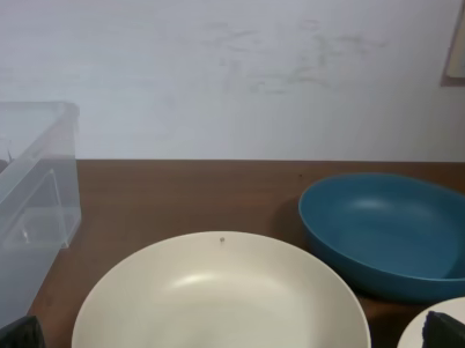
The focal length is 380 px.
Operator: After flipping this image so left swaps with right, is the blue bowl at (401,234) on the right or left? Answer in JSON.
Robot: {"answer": "left"}
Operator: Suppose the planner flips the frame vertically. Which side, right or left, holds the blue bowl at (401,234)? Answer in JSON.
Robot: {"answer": "right"}
